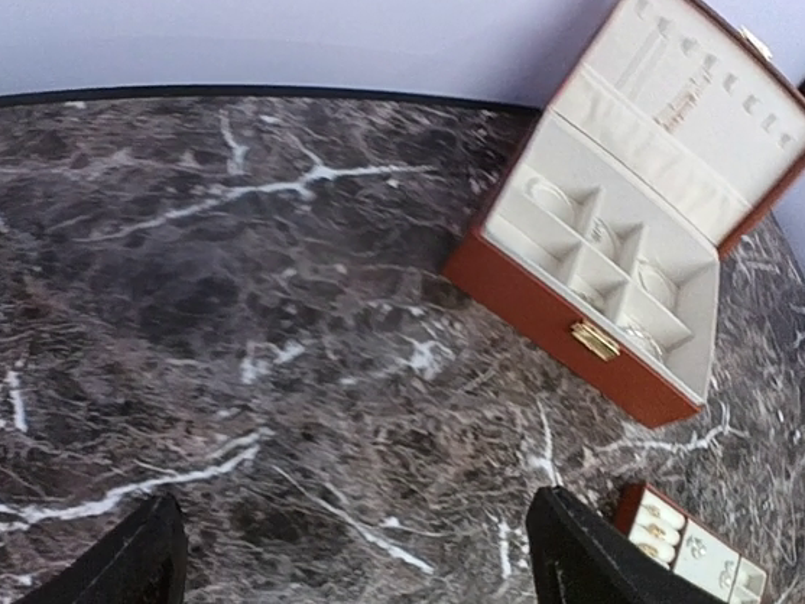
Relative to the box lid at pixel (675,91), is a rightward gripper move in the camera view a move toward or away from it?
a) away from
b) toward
b
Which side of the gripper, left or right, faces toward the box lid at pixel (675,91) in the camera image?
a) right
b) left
a
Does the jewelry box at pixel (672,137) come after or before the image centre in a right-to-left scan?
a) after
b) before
b
